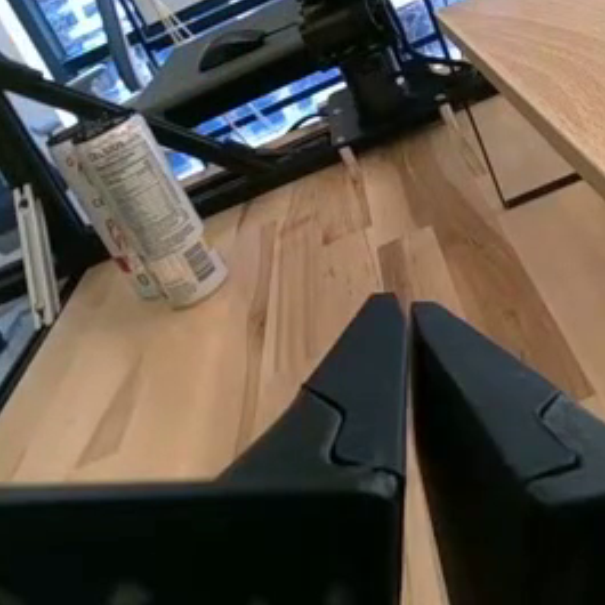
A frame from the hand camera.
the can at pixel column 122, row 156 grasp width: 5.3 centimetres
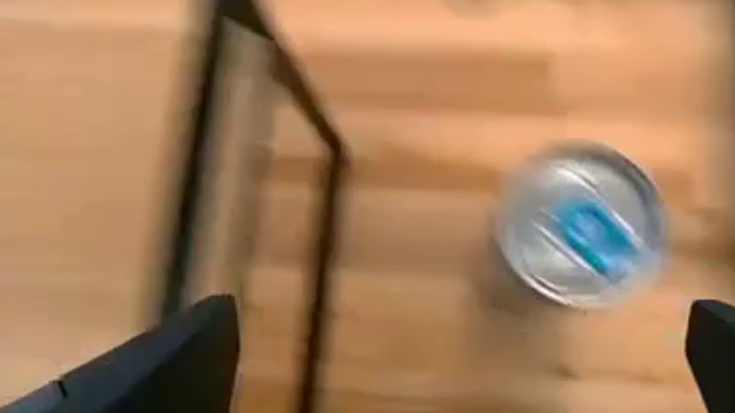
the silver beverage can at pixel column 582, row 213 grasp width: 5.3 centimetres
